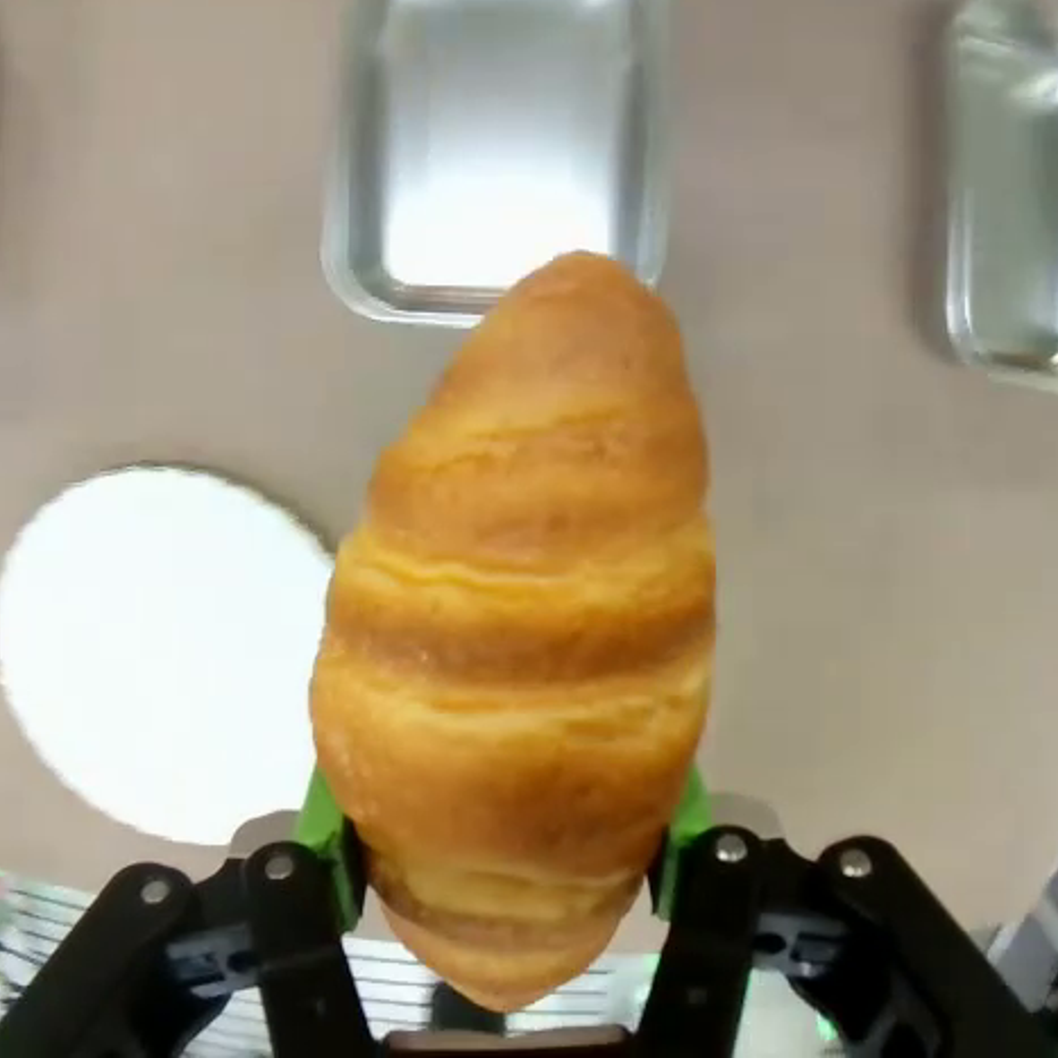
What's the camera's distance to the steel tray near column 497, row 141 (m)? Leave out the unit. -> 0.343
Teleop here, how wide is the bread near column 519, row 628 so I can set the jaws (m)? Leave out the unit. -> 0.053
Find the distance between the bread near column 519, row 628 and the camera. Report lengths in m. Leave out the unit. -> 0.099
